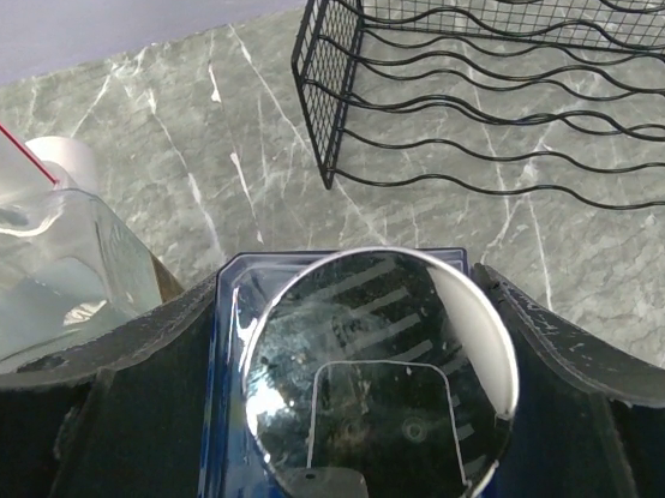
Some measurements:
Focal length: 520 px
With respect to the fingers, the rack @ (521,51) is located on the right.
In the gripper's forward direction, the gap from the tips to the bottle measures 1.9 centimeters.
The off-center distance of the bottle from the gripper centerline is 12.1 centimeters to the left.
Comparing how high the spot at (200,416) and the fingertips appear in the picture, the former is lower.
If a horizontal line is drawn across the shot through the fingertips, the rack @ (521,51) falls above it.
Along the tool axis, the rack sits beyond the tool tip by 36.8 centimeters.
